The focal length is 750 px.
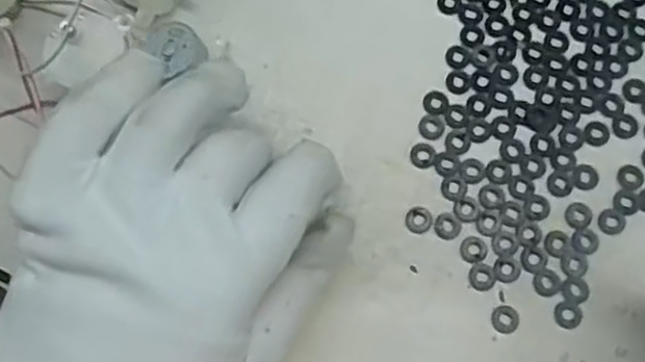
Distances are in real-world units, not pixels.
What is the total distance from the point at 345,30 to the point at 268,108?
0.048 meters

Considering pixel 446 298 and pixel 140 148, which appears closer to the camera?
pixel 140 148

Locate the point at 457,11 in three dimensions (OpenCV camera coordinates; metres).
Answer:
(0.058, -0.072, 0.320)

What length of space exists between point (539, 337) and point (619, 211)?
2.38 inches

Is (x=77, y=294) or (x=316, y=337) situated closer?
(x=77, y=294)

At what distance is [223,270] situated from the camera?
23.3 cm

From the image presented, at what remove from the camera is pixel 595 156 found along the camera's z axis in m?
0.304

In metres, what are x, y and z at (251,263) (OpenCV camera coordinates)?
(-0.023, 0.026, 0.237)

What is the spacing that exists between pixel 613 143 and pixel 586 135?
11mm

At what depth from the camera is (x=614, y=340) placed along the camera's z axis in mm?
286

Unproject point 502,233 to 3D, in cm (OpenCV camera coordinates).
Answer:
(7.2, 2.1, 29.8)

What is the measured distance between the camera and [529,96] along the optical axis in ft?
1.018

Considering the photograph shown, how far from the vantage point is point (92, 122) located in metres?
0.241

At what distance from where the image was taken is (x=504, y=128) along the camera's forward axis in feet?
1.009

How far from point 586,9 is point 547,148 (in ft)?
0.211

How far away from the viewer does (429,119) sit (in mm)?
309

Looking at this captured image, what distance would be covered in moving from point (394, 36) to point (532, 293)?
0.120 metres

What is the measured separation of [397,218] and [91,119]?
0.126 meters

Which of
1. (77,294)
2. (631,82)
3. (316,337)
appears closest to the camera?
(77,294)

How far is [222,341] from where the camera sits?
0.765 feet

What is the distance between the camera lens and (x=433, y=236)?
299 millimetres

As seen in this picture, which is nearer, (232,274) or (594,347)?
(232,274)

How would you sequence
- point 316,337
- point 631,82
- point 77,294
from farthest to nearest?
1. point 631,82
2. point 316,337
3. point 77,294
